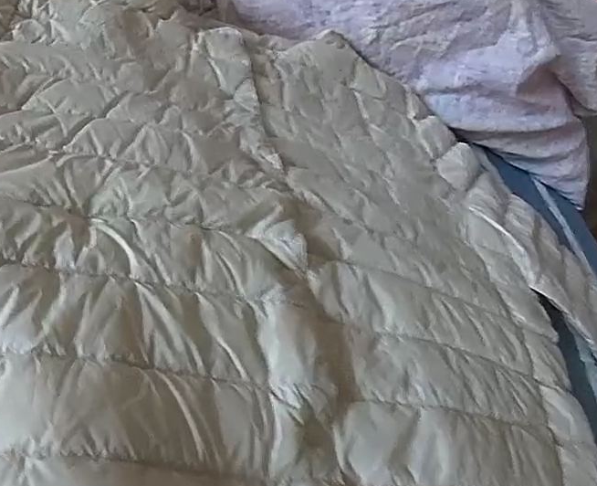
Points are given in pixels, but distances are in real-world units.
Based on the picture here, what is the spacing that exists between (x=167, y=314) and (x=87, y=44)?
259 mm

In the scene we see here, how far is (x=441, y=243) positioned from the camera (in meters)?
0.437

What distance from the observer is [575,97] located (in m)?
0.730

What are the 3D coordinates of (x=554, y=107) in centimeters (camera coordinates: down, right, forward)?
(-19.6, 35.5, 69.9)

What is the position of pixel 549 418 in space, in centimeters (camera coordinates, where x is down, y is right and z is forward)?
(11.5, 18.9, 36.6)

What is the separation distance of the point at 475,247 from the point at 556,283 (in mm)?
101

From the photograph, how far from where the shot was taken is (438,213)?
0.477 m

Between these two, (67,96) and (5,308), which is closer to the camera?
(5,308)

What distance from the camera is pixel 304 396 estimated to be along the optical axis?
0.265 meters

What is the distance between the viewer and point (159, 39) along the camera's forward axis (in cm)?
45.3

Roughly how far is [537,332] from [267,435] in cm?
27.8

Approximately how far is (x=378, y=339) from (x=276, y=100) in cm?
23.7

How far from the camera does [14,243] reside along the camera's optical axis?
9.37 inches

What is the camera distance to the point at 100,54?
1.298 ft

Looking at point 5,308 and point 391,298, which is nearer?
point 5,308

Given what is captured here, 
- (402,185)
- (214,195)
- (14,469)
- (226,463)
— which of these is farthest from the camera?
(402,185)

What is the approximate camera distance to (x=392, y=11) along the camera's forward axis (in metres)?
0.579

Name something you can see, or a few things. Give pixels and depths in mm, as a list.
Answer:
- cream quilted puffer coat (141,340): 242 mm
